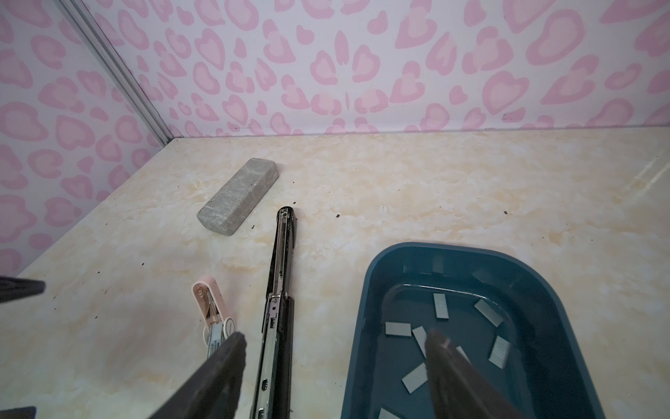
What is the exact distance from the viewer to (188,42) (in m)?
0.534

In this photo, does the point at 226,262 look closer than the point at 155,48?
Yes

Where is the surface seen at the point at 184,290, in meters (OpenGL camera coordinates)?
(-0.219, -0.111, -0.347)

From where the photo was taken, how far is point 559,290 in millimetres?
260

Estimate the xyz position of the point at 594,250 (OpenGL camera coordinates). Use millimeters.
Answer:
(315, -45, -282)

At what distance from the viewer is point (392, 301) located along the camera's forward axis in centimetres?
27.7

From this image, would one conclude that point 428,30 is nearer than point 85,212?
Yes

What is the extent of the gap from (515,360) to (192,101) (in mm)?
810

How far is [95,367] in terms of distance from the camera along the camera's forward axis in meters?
0.295

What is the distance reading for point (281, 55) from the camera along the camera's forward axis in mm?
503

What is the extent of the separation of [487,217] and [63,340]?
62.1cm

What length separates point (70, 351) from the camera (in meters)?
0.315

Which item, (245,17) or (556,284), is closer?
(556,284)

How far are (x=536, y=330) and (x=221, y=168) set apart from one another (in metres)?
0.590

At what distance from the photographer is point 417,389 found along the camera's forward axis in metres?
0.222

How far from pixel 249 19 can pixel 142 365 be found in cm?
57.2

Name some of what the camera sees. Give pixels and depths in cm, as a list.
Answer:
- flat grey metal staple strips (398, 329): 25.5 cm
- dark blue plastic tray (434, 250): 24.8 cm

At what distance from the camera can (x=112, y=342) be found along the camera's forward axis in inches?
12.35
